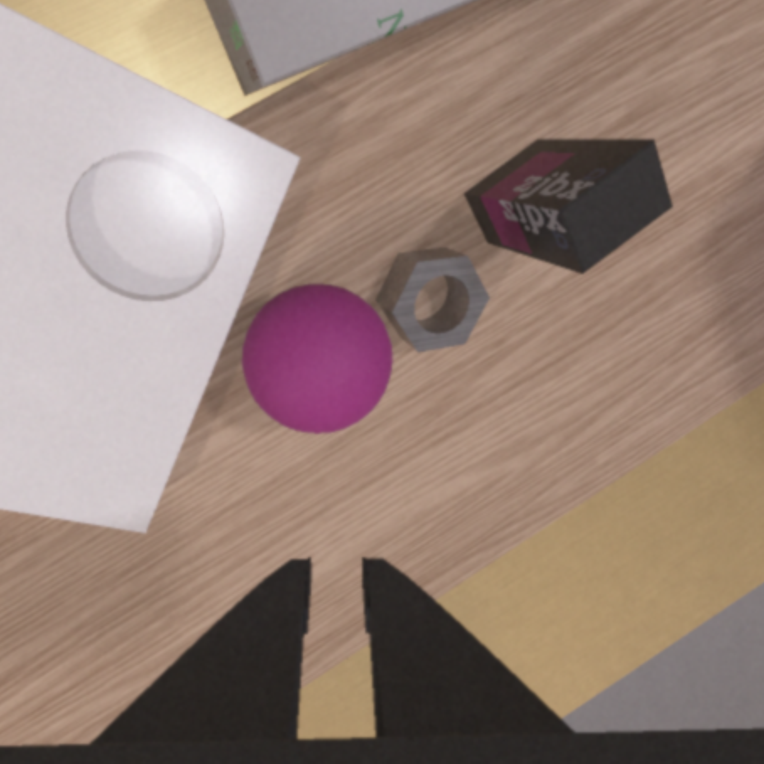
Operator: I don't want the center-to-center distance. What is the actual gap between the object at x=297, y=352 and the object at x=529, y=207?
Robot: 62 millimeters
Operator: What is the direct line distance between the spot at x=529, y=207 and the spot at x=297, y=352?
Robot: 95 millimeters
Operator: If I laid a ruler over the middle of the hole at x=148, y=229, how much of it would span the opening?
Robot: 48 millimeters
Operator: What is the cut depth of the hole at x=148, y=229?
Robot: 8 millimeters
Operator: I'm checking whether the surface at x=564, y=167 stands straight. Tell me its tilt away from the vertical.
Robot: 0 deg
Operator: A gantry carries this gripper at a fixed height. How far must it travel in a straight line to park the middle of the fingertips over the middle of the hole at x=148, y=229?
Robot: 82 millimeters
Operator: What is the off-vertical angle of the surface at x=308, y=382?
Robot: 68 deg
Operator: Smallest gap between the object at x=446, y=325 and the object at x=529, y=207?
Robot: 17 millimeters
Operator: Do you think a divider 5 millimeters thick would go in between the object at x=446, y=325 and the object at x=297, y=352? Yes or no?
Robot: yes
